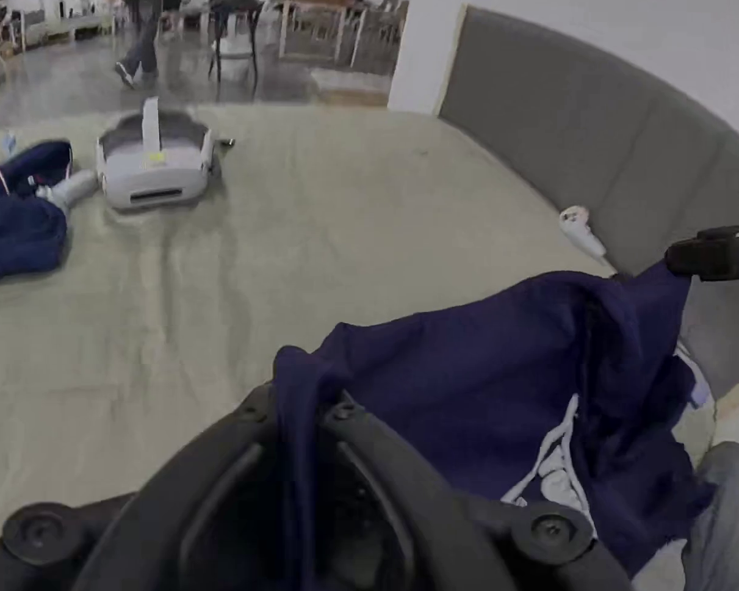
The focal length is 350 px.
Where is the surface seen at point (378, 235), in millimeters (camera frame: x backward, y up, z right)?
(-511, 87, 14)

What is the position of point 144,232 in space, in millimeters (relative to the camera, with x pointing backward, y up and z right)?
(-391, 79, -298)

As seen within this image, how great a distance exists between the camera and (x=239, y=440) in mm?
82

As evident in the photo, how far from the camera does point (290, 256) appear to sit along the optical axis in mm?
435

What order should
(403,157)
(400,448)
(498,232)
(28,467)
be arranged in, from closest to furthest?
(400,448), (28,467), (498,232), (403,157)

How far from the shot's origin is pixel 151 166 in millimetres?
379

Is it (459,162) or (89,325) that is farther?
(459,162)

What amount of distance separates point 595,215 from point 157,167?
84.1cm

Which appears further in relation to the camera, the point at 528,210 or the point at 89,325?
the point at 528,210

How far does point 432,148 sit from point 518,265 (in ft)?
1.39

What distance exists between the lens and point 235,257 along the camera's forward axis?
0.41m

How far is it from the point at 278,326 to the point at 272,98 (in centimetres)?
254.4

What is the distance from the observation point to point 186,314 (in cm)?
33.4

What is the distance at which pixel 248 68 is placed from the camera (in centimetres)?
237.4

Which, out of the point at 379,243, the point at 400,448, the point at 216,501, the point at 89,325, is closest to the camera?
the point at 216,501

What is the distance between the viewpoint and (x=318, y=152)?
654mm

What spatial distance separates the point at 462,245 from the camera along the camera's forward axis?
1.807 feet

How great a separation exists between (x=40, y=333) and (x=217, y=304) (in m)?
0.21

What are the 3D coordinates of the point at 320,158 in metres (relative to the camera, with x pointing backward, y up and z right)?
(-0.639, 0.268, -0.092)

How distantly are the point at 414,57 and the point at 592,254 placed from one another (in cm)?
107.0

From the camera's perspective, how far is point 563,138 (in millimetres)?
685

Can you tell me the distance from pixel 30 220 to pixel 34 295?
122 millimetres

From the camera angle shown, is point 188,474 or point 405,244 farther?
point 405,244
